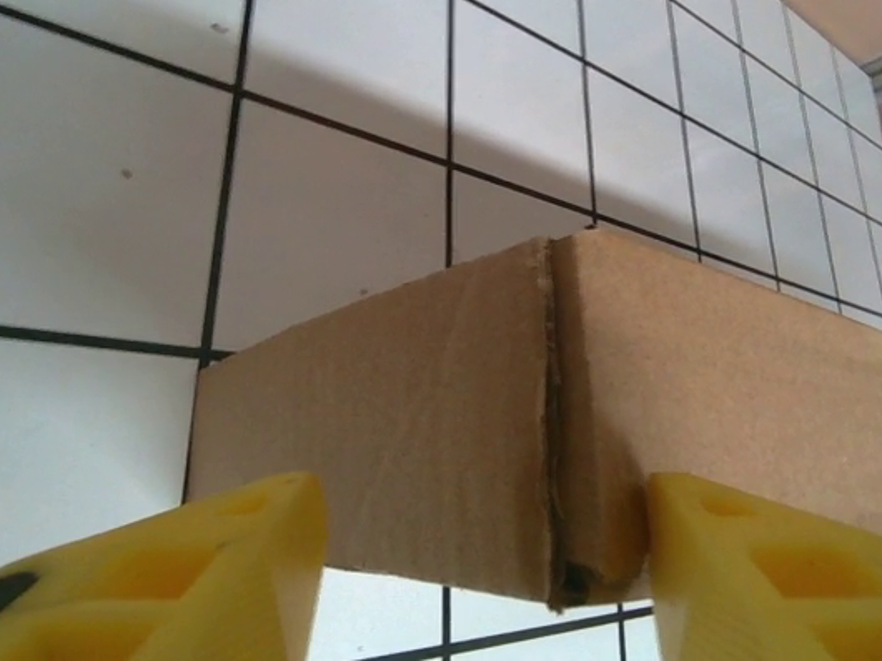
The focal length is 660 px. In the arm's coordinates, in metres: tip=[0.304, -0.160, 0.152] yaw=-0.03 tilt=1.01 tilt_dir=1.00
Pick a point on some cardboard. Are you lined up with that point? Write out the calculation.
Cardboard: at (485, 412)
Where the gripper would land if lowered vertically: (173, 503)
Gap right in the image ~ 0.007 m
Gap up in the image ~ 0.014 m
Image right, in the arm's axes = (cos(yaw), sin(yaw)) = (cos(-0.03), sin(-0.03)) = (1.000, -0.030)
Image up, in the arm's axes = (-sin(yaw), cos(yaw)) = (0.030, 1.000)
Move = gap right * image right + gap up * image up = 0.007 * (1.000, -0.030) + 0.014 * (0.030, 1.000) = (0.007, 0.014) m
Target = tip + move = (0.304, -0.160) + (0.007, 0.014) = (0.311, -0.146) m
Distance to move = sqrt(0.007**2 + 0.014**2) = 0.016 m
Lined up (within 0.02 m)? 0.016 < 0.02, so yes
